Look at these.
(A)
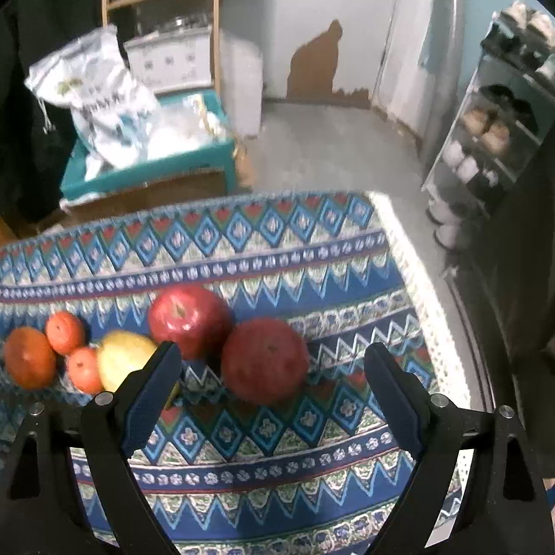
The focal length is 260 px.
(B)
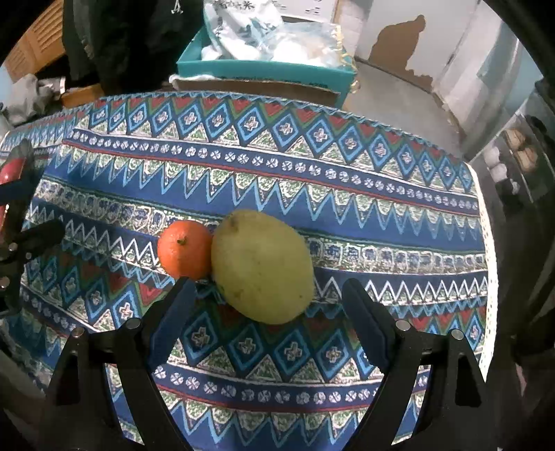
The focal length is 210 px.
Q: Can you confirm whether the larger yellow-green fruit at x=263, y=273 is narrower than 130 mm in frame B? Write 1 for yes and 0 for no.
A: 1
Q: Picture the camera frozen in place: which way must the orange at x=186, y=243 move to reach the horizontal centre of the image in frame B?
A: right
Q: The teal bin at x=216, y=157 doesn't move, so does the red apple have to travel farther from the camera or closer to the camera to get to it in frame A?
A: farther
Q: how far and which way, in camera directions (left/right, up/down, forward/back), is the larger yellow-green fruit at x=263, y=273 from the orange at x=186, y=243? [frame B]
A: right by 51 mm, down by 14 mm and back by 18 mm
